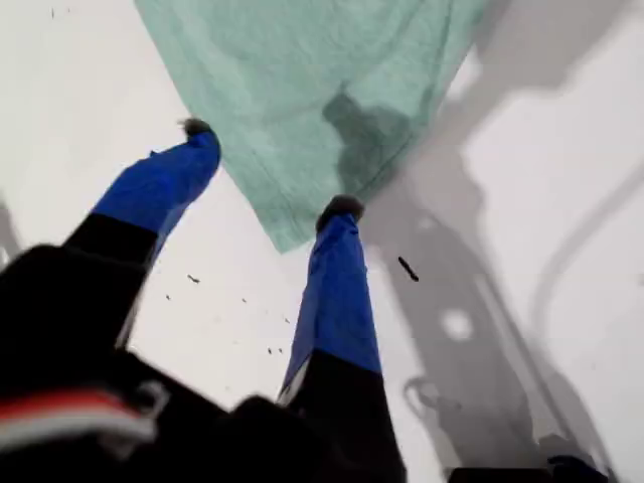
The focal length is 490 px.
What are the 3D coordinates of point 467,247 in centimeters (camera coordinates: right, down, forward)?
(7.3, 0.3, 24.4)

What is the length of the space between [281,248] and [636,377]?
0.192 m

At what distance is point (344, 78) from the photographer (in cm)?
26.2

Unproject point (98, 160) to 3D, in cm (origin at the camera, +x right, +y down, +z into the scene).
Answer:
(-16.9, -6.2, 38.1)

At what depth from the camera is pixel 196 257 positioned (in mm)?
343

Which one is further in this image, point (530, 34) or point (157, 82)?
point (157, 82)

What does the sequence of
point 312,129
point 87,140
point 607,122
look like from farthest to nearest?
point 87,140 > point 312,129 > point 607,122

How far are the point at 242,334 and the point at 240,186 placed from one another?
101 mm

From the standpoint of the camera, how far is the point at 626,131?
0.659 ft

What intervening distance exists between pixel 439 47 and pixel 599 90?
0.234 feet

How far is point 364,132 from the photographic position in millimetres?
263

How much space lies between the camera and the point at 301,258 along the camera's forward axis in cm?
29.9

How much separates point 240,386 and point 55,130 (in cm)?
25.5

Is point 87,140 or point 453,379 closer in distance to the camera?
point 453,379

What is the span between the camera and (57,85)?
0.392 m

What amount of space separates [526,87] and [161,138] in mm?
236

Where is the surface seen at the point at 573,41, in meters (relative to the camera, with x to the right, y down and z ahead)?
(0.105, -0.083, 0.206)

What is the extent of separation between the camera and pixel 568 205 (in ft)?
0.707

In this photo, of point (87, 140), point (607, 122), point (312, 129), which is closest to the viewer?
point (607, 122)

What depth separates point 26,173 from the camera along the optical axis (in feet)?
1.425

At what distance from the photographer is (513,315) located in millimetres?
237

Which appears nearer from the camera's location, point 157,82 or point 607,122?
point 607,122
